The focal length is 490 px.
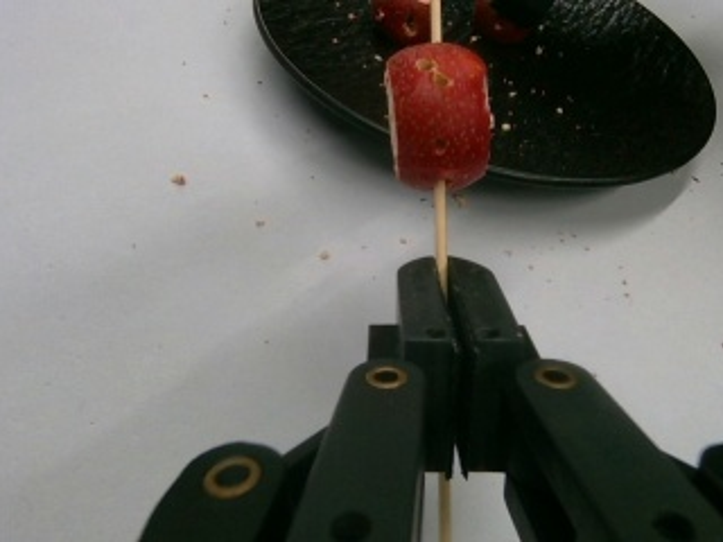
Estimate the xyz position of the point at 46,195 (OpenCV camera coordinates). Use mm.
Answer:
(-97, -23, 156)

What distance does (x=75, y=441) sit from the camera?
0.378ft

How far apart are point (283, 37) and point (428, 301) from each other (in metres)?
0.146

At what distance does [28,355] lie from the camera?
0.412ft

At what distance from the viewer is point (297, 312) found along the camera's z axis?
0.468 feet

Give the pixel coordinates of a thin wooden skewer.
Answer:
(439, 224)

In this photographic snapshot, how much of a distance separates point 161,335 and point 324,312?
0.144ft

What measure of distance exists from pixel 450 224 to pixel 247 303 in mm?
75

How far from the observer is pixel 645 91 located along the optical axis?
8.58 inches

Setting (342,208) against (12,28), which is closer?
(342,208)

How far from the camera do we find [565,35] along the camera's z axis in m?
0.249

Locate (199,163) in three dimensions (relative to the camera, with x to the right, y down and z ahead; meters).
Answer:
(-0.056, -0.037, 0.173)

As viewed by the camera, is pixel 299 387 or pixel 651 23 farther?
pixel 651 23

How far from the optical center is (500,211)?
179 millimetres

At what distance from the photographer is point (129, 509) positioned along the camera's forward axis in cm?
10.8

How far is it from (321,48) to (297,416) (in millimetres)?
146

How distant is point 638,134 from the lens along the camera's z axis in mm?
194

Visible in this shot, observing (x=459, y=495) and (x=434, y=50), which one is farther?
(x=459, y=495)
